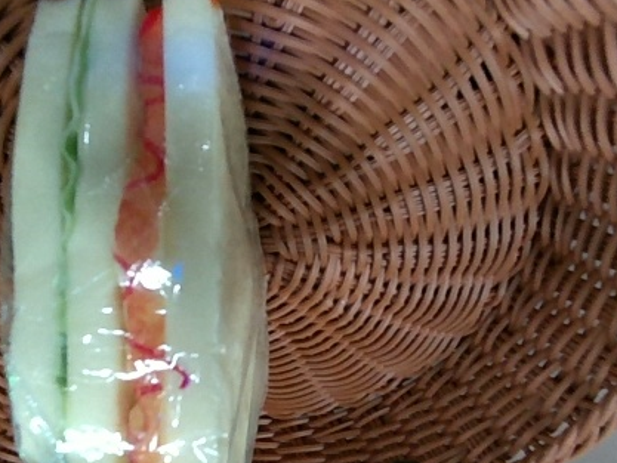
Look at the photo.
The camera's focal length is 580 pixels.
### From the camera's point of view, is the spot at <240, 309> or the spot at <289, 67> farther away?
spot at <289, 67>

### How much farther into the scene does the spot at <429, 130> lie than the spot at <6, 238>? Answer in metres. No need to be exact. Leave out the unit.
0.04

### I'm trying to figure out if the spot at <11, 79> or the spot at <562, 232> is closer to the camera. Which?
spot at <11, 79>

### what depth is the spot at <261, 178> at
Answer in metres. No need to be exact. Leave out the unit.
0.18

